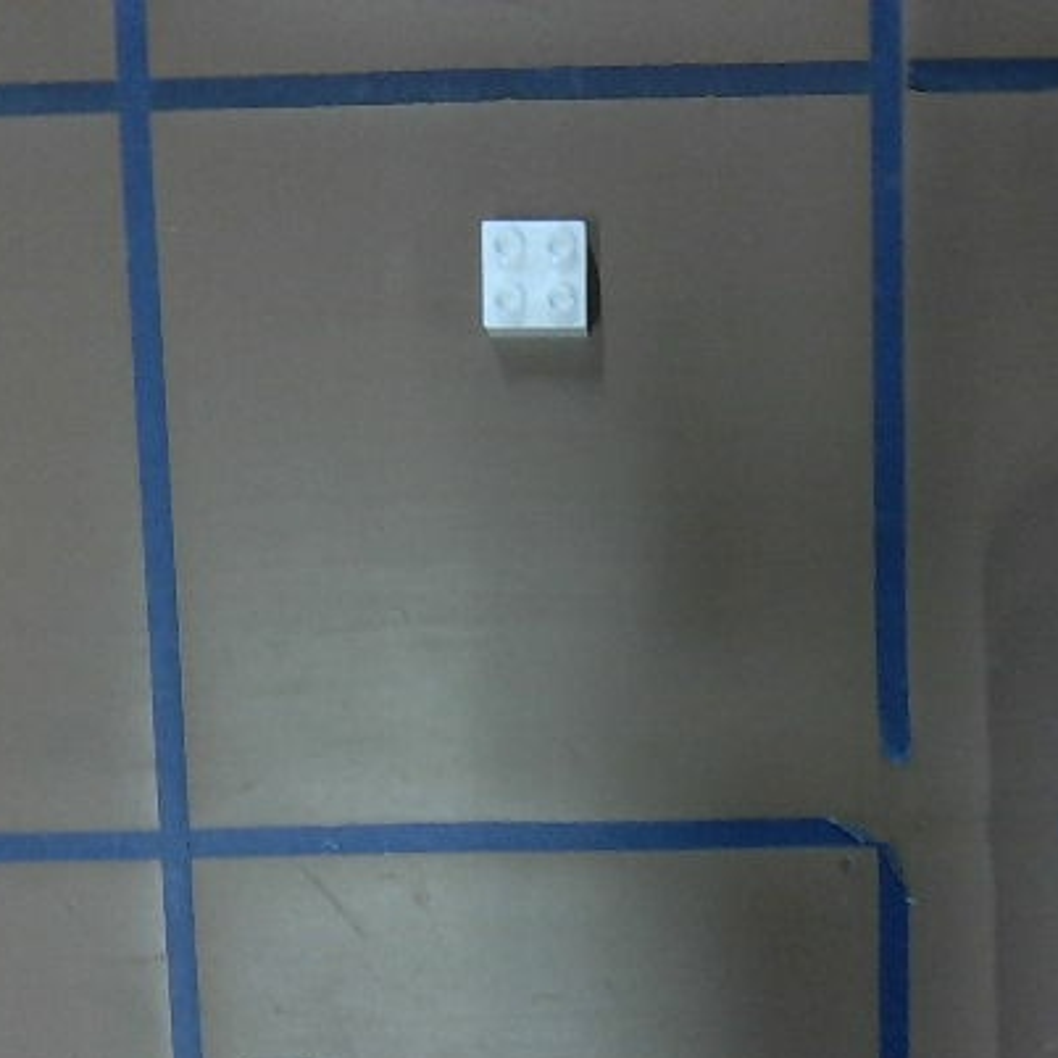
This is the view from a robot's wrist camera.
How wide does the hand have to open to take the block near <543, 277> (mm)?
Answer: 33 mm
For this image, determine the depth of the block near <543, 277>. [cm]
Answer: 37.7 cm
